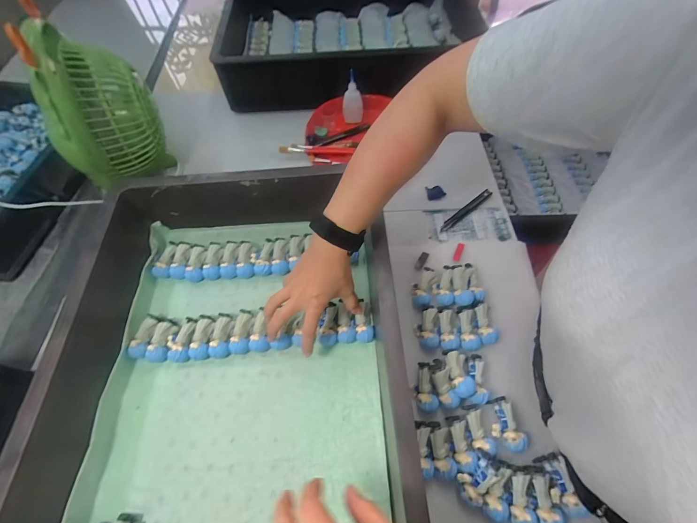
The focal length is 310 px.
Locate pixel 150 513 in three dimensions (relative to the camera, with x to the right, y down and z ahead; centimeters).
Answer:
(-23.5, 30.0, 36.6)

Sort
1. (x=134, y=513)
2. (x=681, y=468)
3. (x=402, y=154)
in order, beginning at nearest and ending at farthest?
(x=681, y=468)
(x=402, y=154)
(x=134, y=513)

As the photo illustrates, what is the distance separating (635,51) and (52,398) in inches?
22.81

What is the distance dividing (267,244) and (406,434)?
34.3 centimetres

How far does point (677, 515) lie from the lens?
16.9cm

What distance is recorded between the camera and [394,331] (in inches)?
14.51

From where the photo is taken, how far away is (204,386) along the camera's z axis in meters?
0.432

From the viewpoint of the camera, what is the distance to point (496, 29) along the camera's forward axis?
24.6 centimetres

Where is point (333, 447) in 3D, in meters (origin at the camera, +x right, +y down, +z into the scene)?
(-0.019, 0.236, 0.391)

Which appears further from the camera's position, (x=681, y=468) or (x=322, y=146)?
(x=322, y=146)

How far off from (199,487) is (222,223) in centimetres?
38.8

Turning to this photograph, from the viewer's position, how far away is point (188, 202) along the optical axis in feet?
1.628

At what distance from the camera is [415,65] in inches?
25.57

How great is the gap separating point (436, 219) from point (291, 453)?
438 mm

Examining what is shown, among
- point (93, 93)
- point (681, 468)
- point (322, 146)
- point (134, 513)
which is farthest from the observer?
point (322, 146)

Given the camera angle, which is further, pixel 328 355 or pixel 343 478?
pixel 328 355

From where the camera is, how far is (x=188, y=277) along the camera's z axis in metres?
0.501

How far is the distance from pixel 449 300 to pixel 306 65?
54.0 centimetres

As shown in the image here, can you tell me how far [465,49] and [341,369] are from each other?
1.299 ft

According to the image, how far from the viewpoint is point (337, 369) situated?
439mm

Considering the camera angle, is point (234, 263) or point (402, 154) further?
point (234, 263)

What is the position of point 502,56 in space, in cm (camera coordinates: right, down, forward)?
(11.7, -15.6, 23.4)

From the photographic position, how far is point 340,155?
0.640 meters
